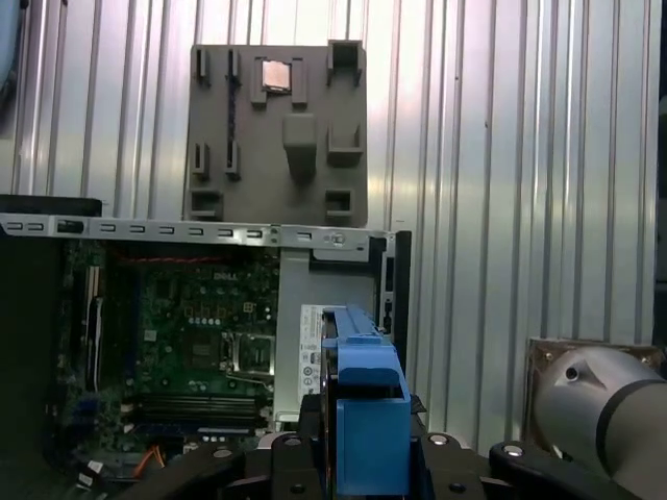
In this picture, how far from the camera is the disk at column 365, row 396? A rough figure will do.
5 inches.
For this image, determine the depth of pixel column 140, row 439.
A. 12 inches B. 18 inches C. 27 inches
B
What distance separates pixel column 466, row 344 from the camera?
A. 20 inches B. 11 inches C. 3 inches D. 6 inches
A
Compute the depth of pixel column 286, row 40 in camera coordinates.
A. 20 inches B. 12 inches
A
